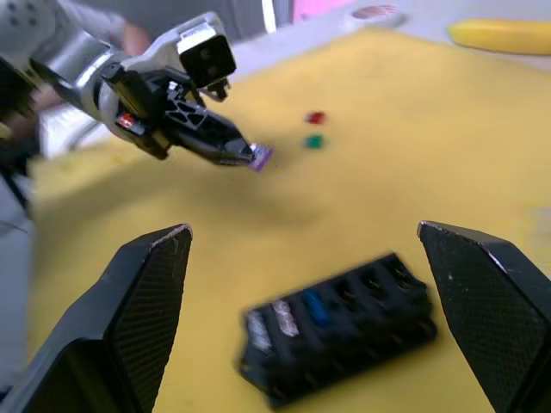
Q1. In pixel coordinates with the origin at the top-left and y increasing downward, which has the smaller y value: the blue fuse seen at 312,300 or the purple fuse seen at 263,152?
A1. the purple fuse

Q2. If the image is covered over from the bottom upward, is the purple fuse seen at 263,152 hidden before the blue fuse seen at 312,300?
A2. no

